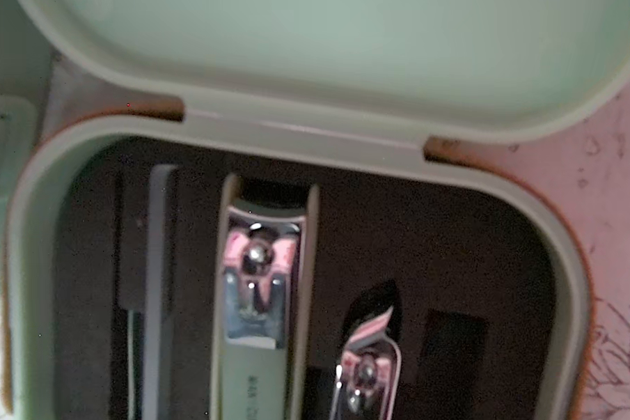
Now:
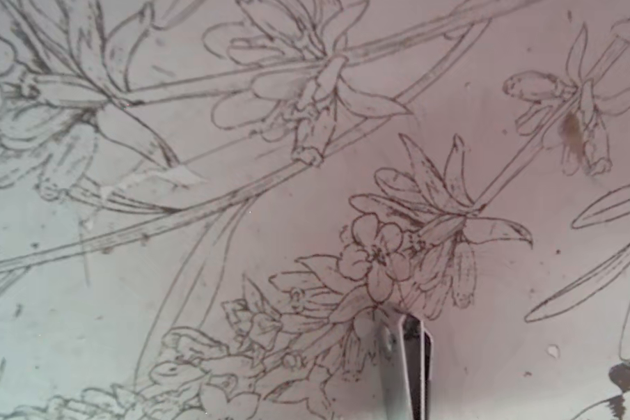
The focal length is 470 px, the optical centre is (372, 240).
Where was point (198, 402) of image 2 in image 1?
out of view
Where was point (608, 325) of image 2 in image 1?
out of view
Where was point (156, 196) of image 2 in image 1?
out of view
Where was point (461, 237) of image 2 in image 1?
out of view
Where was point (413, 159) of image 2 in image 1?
out of view
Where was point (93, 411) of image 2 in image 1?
out of view
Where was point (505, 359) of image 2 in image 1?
out of view
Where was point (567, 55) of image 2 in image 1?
out of view
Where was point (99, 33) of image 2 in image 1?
out of view
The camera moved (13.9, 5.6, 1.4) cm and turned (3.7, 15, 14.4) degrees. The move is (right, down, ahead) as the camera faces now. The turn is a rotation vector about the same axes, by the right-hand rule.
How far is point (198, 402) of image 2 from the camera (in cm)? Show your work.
In image 1: out of view, so can't triangulate
Depth by eye ≈ 12.2 cm
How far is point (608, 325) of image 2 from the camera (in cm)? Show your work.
In image 1: out of view, so can't triangulate
Depth by eye ≈ 14.7 cm
